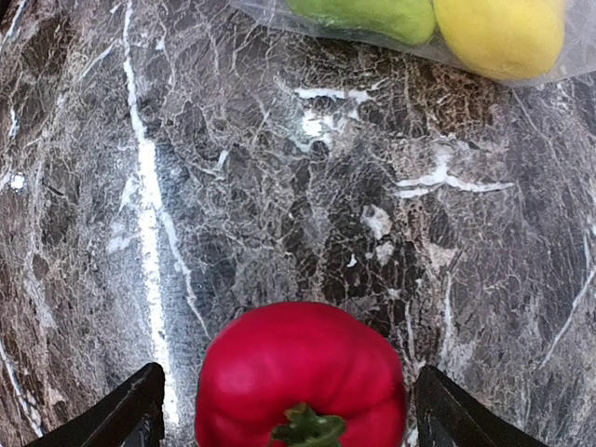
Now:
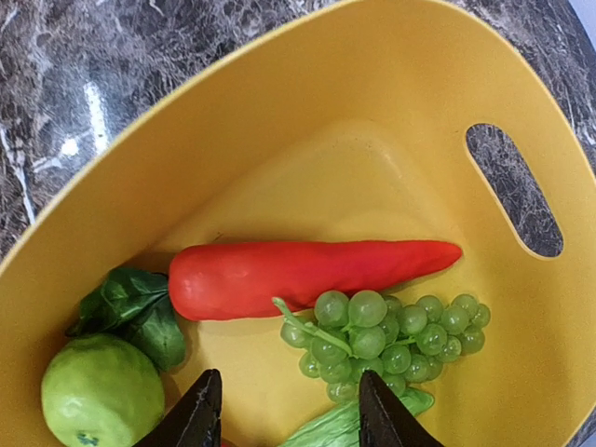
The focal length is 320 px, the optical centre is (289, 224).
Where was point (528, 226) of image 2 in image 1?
out of view
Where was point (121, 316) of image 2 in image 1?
out of view
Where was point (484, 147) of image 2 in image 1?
out of view
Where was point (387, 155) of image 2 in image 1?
out of view
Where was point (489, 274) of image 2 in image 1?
out of view
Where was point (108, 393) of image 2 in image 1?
out of view
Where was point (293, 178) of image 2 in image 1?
out of view
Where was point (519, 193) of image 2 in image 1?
out of view
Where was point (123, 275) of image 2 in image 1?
out of view
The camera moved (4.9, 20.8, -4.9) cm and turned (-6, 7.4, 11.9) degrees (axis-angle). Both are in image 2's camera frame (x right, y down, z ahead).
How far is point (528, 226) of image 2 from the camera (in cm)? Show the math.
Match in image 1: out of view, so can't triangulate
Depth by eye ≈ 20.8 cm
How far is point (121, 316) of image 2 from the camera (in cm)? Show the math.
Match in image 1: out of view, so can't triangulate
Depth by eye ≈ 16.6 cm
